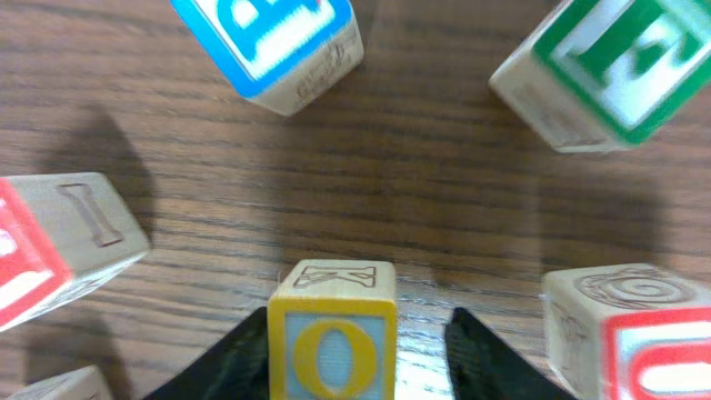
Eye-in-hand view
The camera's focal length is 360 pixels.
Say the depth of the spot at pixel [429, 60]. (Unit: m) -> 0.101 m.
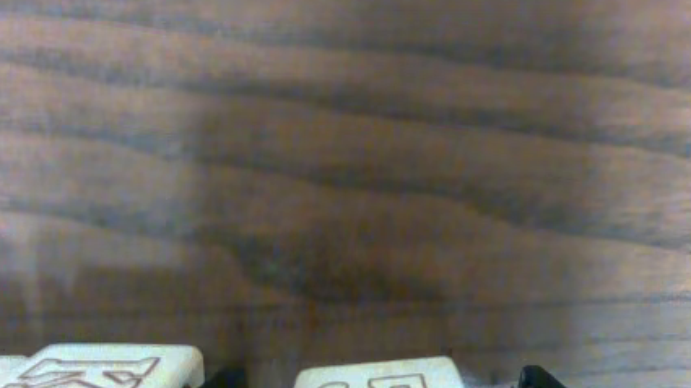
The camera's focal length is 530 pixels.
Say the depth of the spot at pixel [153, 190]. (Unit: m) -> 0.098 m.
